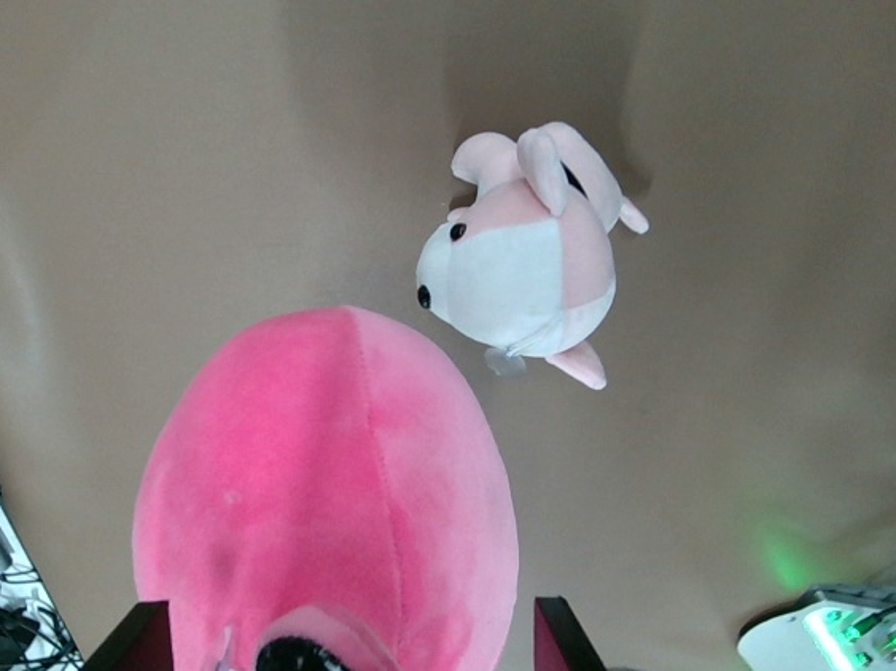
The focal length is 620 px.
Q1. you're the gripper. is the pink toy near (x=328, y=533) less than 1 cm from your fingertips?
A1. No.

